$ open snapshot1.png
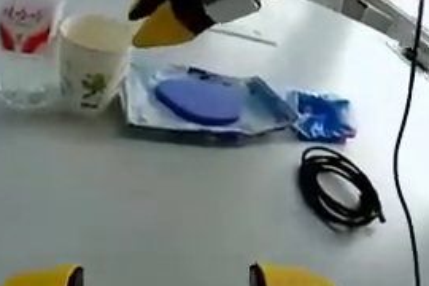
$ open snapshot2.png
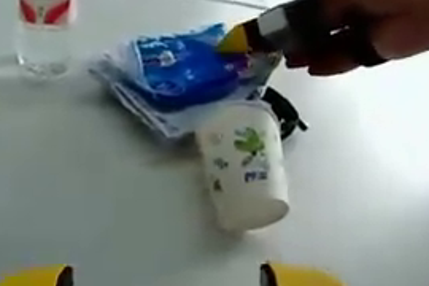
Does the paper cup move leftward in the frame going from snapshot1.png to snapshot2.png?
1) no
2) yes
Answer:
1)
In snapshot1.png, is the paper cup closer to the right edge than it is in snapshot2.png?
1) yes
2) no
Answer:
2)
